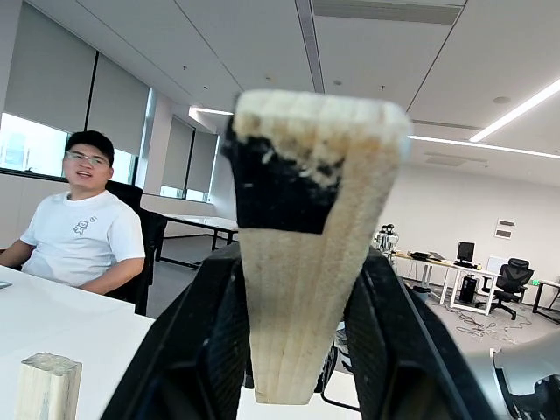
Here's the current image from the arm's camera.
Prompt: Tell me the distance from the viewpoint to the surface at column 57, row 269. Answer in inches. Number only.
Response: 41.6

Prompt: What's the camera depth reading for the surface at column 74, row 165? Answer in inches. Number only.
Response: 40.6

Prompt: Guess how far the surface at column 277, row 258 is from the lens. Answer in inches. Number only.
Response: 2.4

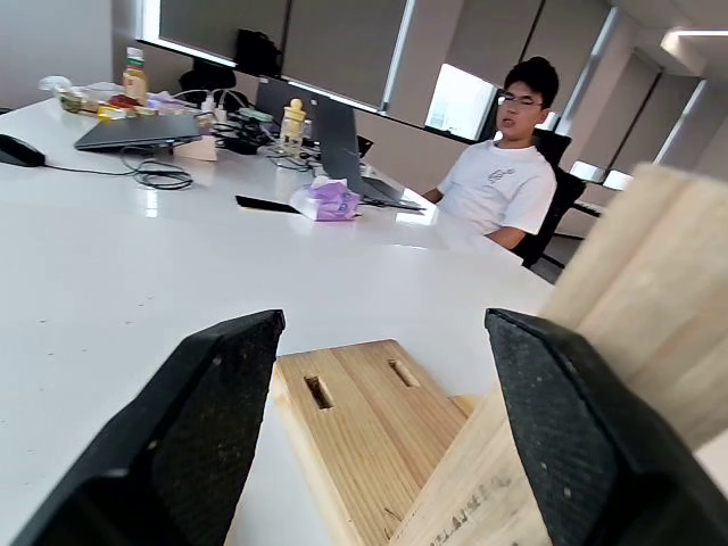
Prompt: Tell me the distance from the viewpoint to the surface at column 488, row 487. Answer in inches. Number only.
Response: 4.4

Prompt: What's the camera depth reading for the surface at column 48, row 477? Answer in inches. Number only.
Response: 7.5

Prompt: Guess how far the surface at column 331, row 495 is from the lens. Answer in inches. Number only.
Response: 8.2

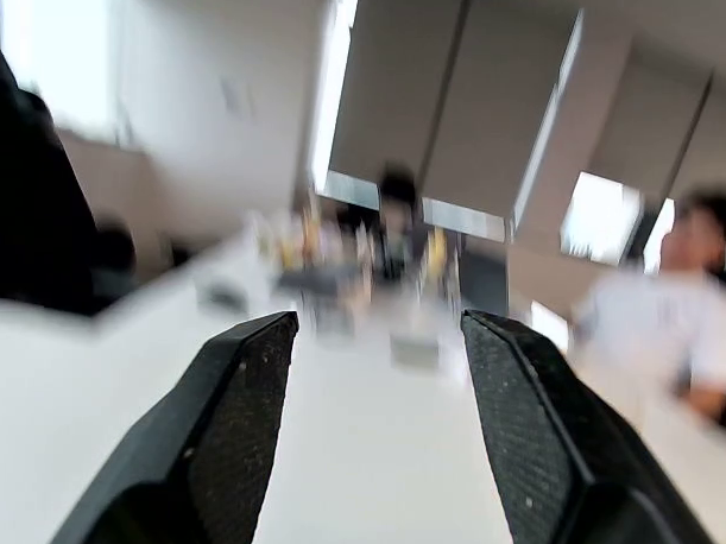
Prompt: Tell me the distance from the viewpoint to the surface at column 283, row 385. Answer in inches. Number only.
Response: 3.6

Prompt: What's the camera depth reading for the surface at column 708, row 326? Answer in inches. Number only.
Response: 40.5

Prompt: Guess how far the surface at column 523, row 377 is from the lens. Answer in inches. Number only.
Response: 2.5

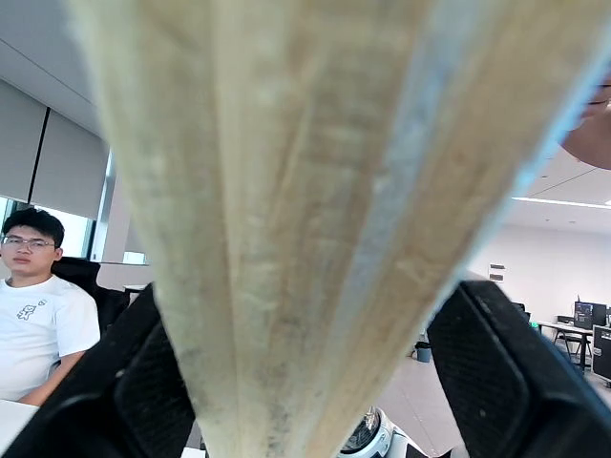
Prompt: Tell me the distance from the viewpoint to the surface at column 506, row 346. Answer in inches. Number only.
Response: 2.1

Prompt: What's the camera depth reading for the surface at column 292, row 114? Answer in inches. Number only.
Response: 1.5

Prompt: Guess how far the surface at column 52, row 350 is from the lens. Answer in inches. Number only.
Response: 41.8

